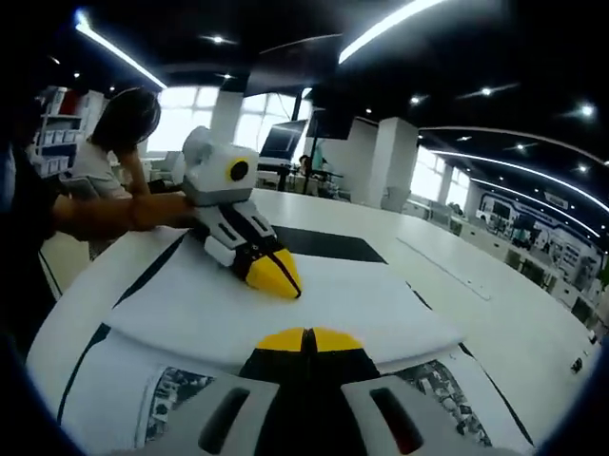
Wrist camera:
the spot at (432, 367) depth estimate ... 4 in
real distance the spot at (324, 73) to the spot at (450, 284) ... 36 in
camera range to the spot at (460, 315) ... 7 in
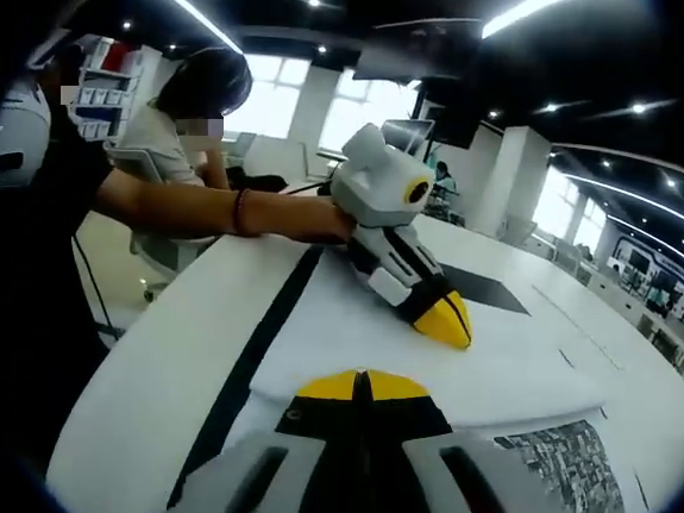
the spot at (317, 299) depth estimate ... 8 in
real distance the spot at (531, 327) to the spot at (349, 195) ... 11 in
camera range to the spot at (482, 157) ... 163 in
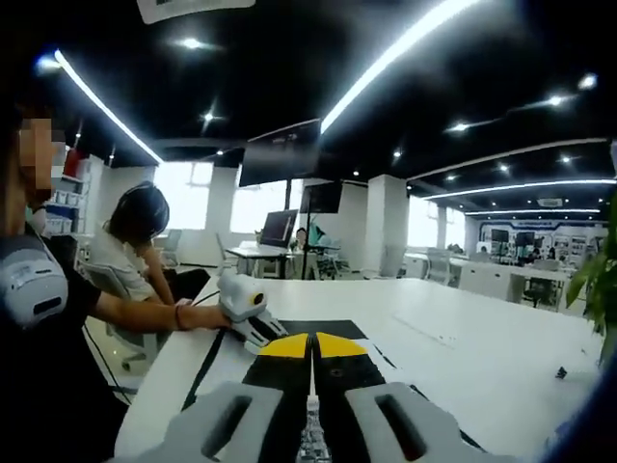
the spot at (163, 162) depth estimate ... 154 in
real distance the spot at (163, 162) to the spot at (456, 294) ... 232 in
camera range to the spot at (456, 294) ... 30 in
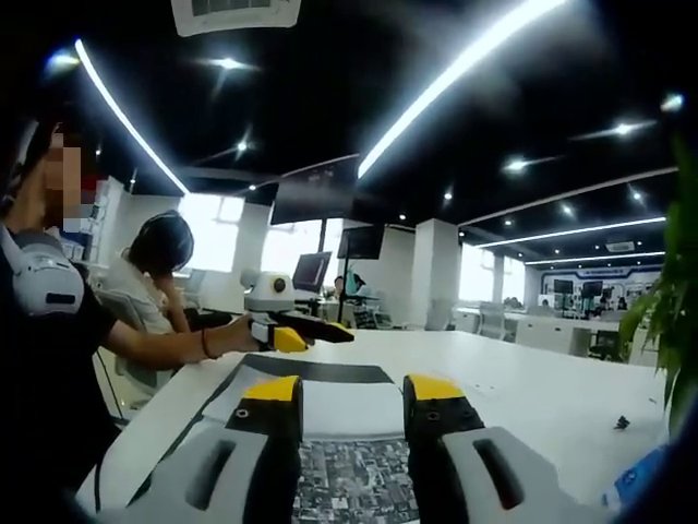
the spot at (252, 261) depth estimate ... 179 in
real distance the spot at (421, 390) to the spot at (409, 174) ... 151 in
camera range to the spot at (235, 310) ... 170 in
